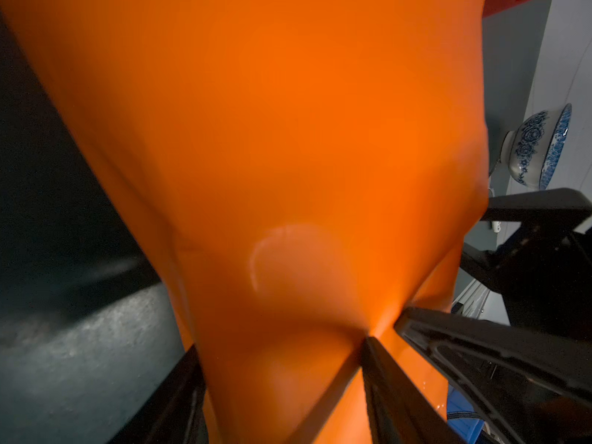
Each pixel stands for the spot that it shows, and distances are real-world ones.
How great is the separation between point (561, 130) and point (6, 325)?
62.4cm

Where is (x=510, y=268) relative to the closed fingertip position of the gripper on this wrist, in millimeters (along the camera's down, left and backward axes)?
(-21, -139, -68)

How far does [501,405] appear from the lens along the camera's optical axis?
4.65 inches

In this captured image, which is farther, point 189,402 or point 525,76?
point 525,76

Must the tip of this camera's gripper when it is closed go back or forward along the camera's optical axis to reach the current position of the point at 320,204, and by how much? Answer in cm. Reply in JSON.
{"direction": "back", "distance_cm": 3.4}

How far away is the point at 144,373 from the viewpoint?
11.9 centimetres

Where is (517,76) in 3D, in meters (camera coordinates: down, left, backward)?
(-0.199, -0.324, -0.376)

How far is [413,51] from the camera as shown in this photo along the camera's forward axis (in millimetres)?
67

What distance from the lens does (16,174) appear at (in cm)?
7.4

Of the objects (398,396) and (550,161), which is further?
(550,161)

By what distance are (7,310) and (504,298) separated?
0.252 m

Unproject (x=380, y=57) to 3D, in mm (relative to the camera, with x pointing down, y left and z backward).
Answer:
(-38, -21, -61)

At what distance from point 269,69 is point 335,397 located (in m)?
0.098

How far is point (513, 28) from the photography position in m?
0.322

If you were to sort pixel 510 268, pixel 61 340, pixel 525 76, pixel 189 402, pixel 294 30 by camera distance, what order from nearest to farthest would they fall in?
pixel 294 30 < pixel 189 402 < pixel 61 340 < pixel 510 268 < pixel 525 76

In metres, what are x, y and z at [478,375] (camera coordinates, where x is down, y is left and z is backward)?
(0.067, -0.085, -0.124)

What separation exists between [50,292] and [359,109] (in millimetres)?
121

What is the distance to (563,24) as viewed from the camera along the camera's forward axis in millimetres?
409

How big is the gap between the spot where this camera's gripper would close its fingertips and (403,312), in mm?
61

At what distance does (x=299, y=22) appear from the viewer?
5.0 centimetres

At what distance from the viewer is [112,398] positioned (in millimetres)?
112

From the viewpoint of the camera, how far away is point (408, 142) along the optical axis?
0.239 feet

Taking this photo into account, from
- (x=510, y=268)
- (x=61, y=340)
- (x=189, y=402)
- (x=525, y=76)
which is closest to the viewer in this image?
(x=189, y=402)

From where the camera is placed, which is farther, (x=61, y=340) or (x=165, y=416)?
(x=61, y=340)

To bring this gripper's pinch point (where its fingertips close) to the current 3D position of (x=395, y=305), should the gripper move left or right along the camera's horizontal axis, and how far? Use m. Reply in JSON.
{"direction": "right", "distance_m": 0.048}

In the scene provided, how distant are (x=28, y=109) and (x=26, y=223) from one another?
35 millimetres

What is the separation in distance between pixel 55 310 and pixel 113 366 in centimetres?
3.6
